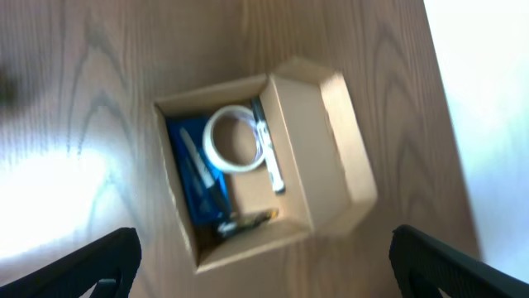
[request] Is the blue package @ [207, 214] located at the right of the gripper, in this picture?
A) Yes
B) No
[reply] B) No
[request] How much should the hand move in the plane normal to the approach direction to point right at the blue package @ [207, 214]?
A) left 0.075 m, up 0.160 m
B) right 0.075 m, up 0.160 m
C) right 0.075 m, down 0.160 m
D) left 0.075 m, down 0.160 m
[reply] D) left 0.075 m, down 0.160 m
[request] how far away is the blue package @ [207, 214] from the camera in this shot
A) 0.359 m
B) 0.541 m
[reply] A) 0.359 m
